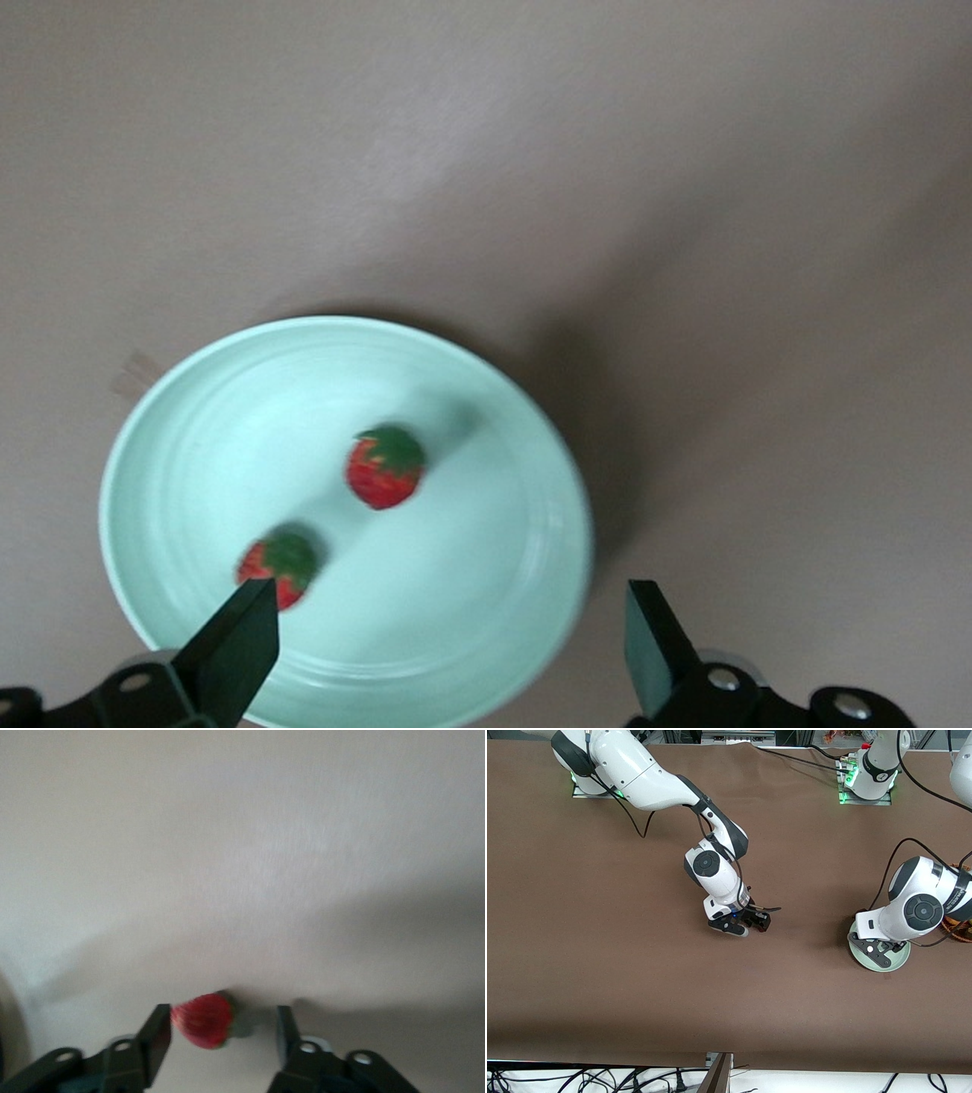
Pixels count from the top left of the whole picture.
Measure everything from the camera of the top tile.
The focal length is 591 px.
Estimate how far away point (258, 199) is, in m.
0.226
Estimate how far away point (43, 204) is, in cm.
22.6
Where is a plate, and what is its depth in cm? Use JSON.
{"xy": [502, 427], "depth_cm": 23.7}
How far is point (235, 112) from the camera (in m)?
0.218
